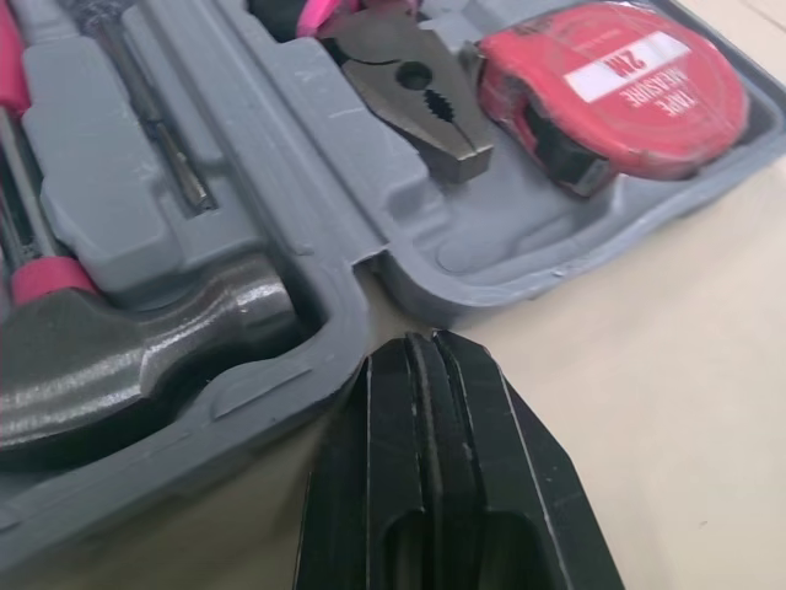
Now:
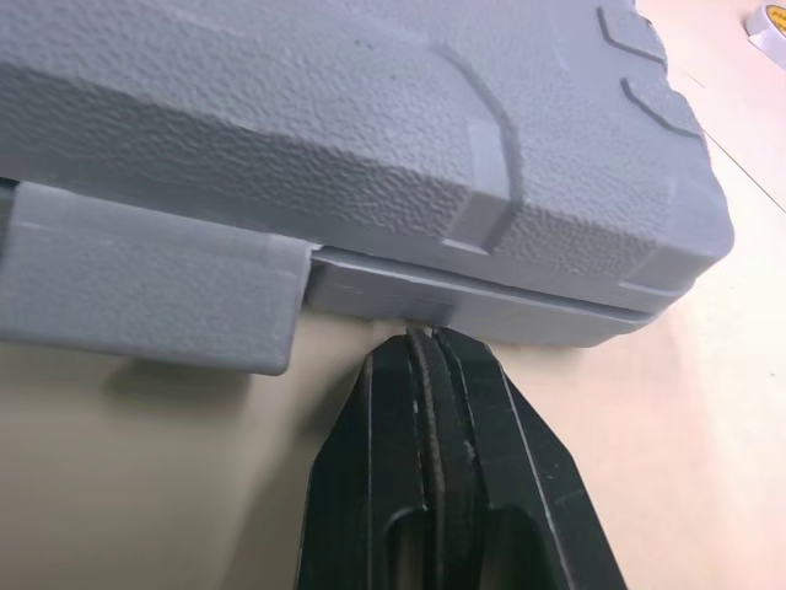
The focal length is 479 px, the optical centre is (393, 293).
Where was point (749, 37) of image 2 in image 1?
out of view
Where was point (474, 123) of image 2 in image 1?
moved
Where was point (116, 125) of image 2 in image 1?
moved
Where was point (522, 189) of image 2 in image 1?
moved
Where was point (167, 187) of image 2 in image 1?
moved
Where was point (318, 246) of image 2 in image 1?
moved
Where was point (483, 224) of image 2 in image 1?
moved
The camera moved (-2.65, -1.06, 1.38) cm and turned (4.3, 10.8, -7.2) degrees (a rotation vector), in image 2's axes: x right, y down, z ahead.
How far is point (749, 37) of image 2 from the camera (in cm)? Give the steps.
Same point in image 1: out of view, so can't triangulate
Depth ≈ 34.2 cm
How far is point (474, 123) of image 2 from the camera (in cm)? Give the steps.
Same point in image 1: it moved, so can't triangulate
Depth ≈ 6.7 cm
